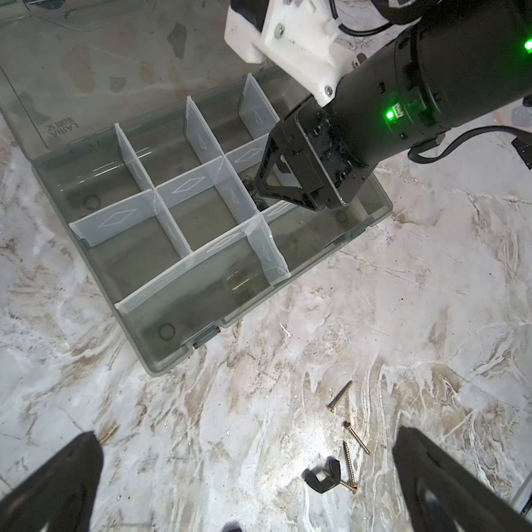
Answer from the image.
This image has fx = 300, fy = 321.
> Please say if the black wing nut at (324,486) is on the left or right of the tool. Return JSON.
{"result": "right"}
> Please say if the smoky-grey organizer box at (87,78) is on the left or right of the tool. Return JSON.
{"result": "left"}
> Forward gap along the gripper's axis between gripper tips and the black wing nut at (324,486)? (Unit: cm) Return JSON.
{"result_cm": 11.5}
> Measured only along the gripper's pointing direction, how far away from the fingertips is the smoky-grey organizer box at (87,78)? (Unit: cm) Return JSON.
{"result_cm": 31.9}
